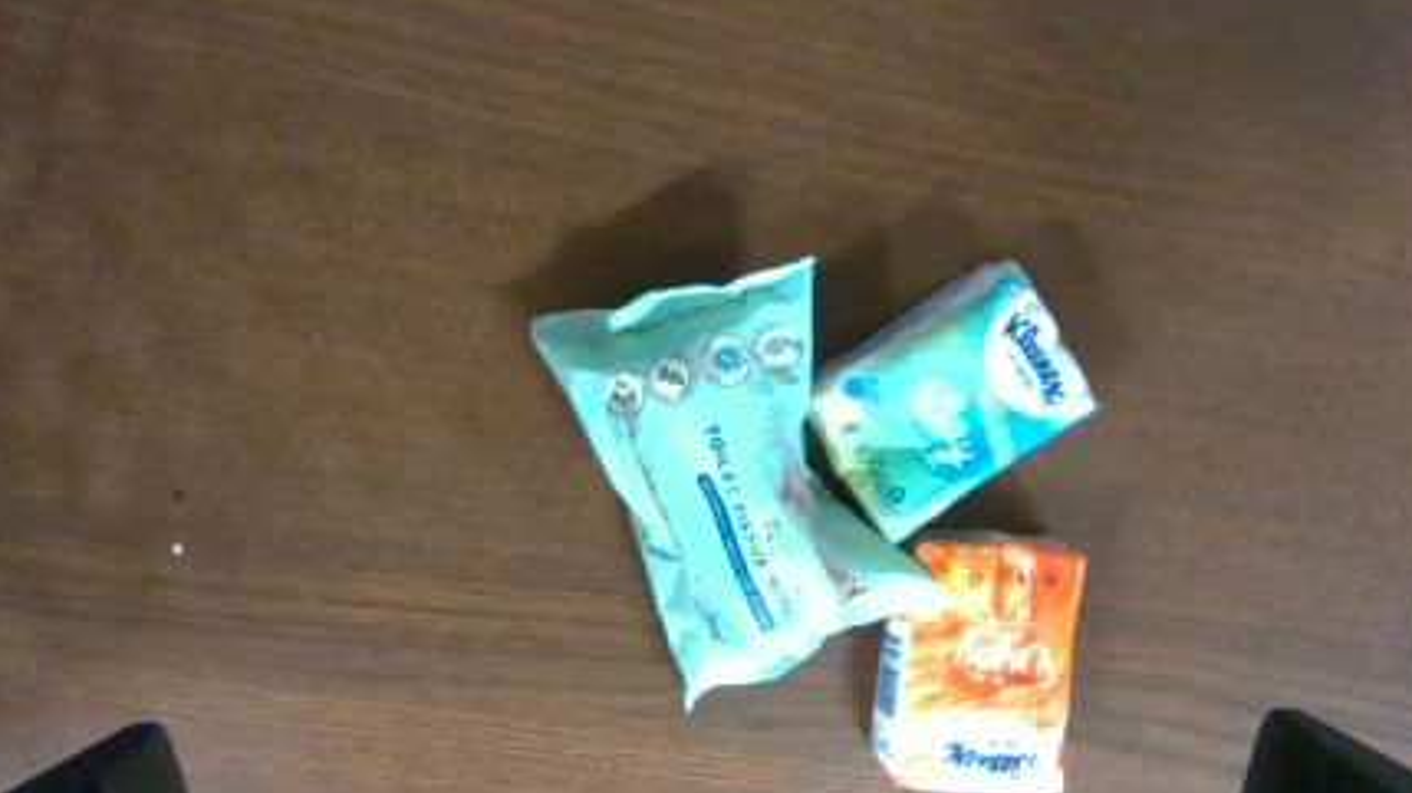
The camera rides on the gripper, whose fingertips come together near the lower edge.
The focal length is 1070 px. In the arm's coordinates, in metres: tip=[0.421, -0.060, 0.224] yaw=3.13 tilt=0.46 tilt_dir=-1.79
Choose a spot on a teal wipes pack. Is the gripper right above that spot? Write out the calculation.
Teal wipes pack: at (679, 366)
Spot straight below the gripper: (644, 515)
Error right in the image ≈ 0.010 m
Error up in the image ≈ 0.041 m
Image right, in the arm's axes = (cos(yaw), sin(yaw)) = (cos(3.13), sin(3.13)) = (-1.000, 0.012)
Image up, in the arm's axes = (-sin(yaw), cos(yaw)) = (-0.012, -1.000)
Move = error right × image right + error up × image up = 0.010 × (-1.000, 0.012) + 0.041 × (-0.012, -1.000) = (-0.010, -0.041) m
New position = tip + move = (0.421, -0.060) + (-0.010, -0.041) = (0.411, -0.101) m
Length of the move = √((-0.010)² + (-0.041)²) = 0.042 m
Lined up (within 0.02 m)? 0.042 ≥ 0.02, so no
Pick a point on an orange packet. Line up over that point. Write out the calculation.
Orange packet: at (972, 695)
Spot straight below the gripper: (644, 515)
Error right in the image ≈ 0.097 m
Error up in the image ≈ -0.054 m
Image right, in the arm's axes = (cos(yaw), sin(yaw)) = (cos(3.13), sin(3.13)) = (-1.000, 0.012)
Image up, in the arm's axes = (-sin(yaw), cos(yaw)) = (-0.012, -1.000)
Move = error right × image right + error up × image up = 0.097 × (-1.000, 0.012) + (-0.054) × (-0.012, -1.000) = (-0.096, 0.055) m
New position = tip + move = (0.421, -0.060) + (-0.096, 0.055) = (0.325, -0.005) m
Length of the move = √((-0.096)² + 0.055²) = 0.111 m
Lined up before the move (within 0.02 m)? 0.111 ≥ 0.02, so no
